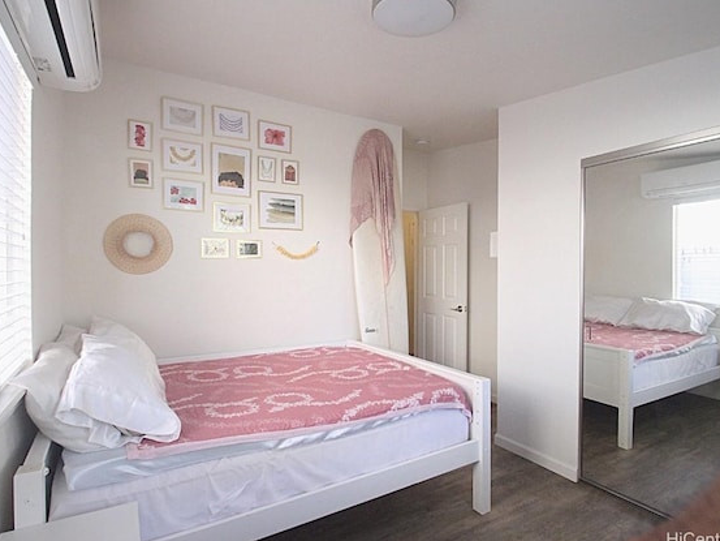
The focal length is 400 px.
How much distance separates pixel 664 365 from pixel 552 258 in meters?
0.89

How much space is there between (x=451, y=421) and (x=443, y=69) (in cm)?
206

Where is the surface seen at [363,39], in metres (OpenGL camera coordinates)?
(0.02, 1.23, -2.14)

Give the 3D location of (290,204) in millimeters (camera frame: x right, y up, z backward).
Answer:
(-538, 516, -3123)

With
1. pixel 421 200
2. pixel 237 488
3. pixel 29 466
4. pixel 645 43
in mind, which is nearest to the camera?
pixel 29 466

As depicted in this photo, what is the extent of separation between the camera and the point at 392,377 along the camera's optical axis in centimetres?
231

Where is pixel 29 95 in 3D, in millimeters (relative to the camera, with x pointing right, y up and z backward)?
(-1379, 727, -1663)

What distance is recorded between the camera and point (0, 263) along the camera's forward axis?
1311 mm

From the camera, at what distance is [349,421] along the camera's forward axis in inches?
71.3

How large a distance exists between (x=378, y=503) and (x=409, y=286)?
2784 millimetres

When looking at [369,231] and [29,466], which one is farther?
[369,231]

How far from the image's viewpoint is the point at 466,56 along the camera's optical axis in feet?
7.60

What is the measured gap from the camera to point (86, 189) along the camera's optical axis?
2422 mm

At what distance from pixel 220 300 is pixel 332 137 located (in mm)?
1584

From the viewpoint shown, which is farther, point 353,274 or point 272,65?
point 353,274

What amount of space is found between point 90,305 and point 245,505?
1.63 m

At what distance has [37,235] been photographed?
1.75 meters

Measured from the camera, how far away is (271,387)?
2.10 metres

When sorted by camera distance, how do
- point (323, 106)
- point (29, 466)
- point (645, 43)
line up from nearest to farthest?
1. point (29, 466)
2. point (645, 43)
3. point (323, 106)

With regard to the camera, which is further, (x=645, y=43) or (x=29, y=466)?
(x=645, y=43)

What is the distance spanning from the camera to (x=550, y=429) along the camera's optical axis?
9.32 ft

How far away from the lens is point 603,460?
2.54 meters

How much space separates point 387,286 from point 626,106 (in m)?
2.07
